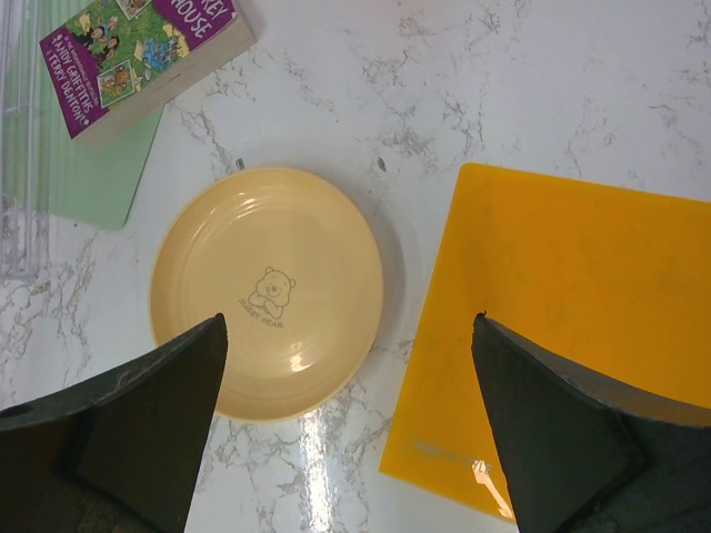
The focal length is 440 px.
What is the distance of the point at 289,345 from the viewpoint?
34.5 centimetres

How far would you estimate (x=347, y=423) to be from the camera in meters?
0.33

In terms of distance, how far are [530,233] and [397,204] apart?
10.2 centimetres

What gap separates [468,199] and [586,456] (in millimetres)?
271

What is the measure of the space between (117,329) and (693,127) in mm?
488

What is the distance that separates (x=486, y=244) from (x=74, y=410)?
0.29m

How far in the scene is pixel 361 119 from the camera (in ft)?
1.19

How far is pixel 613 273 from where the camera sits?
0.971ft

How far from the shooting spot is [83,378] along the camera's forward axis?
1.302ft

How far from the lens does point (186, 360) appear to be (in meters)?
0.11

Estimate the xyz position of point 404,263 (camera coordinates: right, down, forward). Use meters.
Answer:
(0.040, -0.003, 0.336)

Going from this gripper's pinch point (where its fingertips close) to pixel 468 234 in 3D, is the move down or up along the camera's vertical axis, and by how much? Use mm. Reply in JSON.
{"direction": "up", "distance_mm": 45}

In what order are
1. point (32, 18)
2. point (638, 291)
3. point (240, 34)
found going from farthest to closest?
point (32, 18) → point (240, 34) → point (638, 291)

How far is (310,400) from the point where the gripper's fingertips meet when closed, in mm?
187

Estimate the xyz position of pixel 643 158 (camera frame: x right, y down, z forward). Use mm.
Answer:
(205, -77, 303)

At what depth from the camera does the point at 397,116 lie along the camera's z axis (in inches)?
13.99

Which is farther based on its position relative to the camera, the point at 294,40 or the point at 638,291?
the point at 294,40

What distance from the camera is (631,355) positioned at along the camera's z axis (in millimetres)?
286

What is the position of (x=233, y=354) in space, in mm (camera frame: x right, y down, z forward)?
(-98, 71, 355)

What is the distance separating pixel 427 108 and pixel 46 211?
38.8 cm

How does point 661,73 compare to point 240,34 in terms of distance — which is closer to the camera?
point 661,73

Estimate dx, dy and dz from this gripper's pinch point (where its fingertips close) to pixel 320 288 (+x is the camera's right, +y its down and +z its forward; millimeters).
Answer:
(-24, -4, 197)

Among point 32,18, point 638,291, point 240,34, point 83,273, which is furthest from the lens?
point 32,18

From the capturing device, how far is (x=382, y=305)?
1.020 ft

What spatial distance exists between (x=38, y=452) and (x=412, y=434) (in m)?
0.27

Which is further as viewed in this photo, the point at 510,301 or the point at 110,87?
the point at 110,87

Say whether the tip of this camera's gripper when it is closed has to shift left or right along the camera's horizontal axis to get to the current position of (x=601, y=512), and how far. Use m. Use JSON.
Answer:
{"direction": "right", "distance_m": 0.045}
